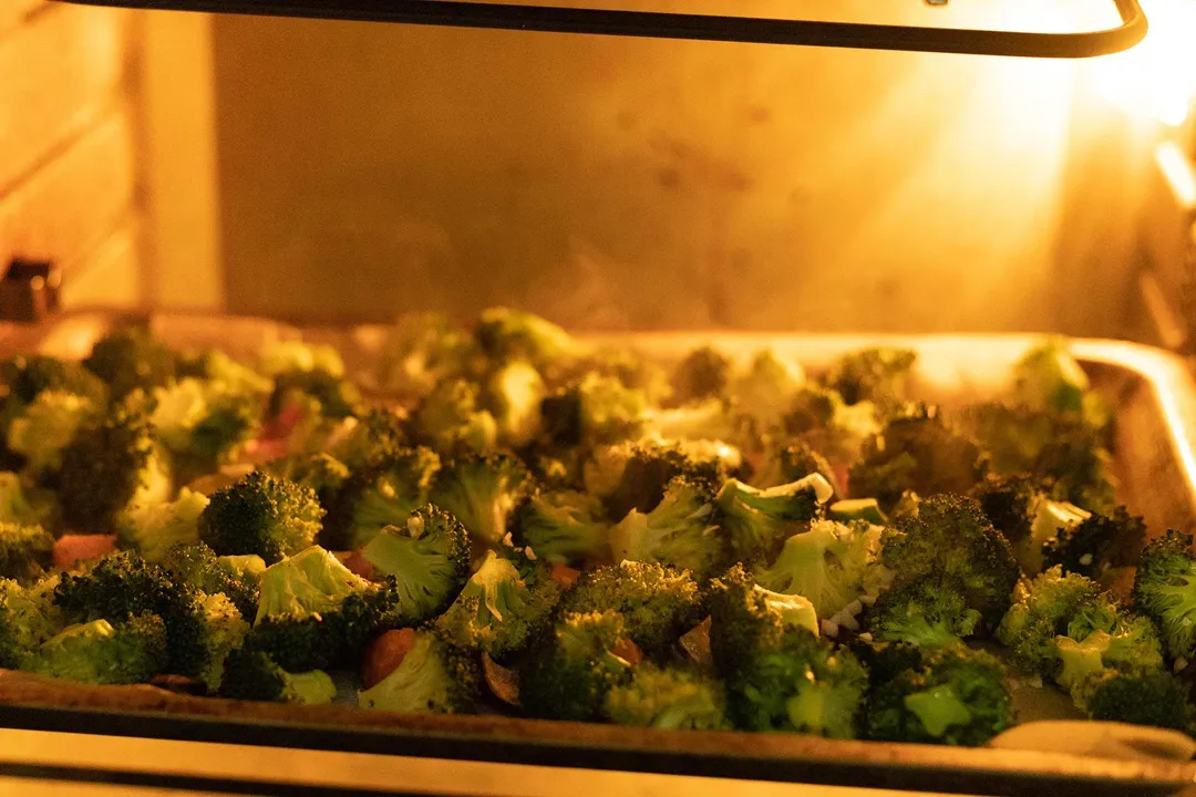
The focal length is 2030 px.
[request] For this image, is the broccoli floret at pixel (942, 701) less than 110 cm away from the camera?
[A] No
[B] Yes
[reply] B
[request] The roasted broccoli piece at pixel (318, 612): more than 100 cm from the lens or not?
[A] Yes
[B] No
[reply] B
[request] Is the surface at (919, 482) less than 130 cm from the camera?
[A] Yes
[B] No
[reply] A
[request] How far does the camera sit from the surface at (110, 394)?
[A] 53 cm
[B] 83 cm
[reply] B
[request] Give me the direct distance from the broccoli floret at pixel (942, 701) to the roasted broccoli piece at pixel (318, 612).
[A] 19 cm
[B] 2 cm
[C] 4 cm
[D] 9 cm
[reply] A
